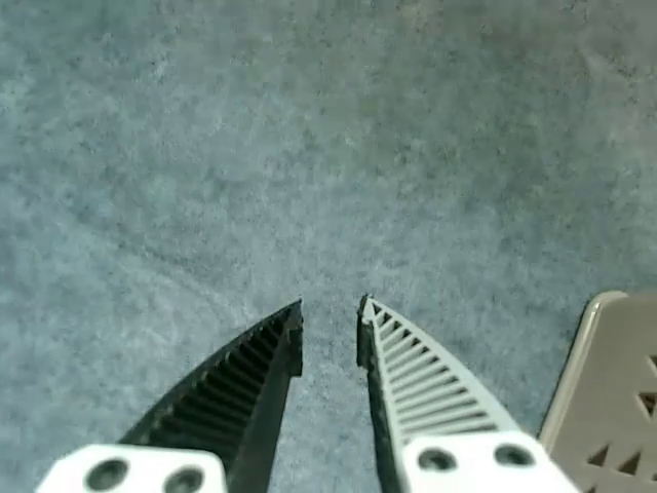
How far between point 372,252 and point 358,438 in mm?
82

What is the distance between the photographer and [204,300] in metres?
0.204

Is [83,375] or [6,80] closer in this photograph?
[83,375]

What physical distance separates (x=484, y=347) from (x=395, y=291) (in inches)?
1.90

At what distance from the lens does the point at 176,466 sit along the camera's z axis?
72 mm

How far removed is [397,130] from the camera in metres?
0.240

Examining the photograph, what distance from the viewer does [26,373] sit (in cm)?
18.6

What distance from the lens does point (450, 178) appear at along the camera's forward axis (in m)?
0.237

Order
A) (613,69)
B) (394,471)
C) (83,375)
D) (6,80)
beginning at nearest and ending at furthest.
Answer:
1. (394,471)
2. (83,375)
3. (6,80)
4. (613,69)

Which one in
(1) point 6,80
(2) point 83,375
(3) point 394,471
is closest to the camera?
(3) point 394,471

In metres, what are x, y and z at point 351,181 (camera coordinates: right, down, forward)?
(0.012, -0.033, 0.229)

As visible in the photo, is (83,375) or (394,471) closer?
(394,471)

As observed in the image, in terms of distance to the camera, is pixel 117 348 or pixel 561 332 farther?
pixel 561 332

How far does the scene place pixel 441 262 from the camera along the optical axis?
22.4 cm

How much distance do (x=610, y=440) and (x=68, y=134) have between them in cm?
26.2

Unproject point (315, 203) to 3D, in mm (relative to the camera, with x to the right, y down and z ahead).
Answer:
(-6, -21, 223)

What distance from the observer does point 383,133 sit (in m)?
0.238

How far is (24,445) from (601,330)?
0.247 metres

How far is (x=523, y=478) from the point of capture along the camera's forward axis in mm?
70

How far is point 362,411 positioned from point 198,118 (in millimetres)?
157

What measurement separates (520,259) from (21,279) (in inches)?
8.96

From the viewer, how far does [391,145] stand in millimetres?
237

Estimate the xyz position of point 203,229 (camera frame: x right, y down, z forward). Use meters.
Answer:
(-0.057, -0.008, 0.212)
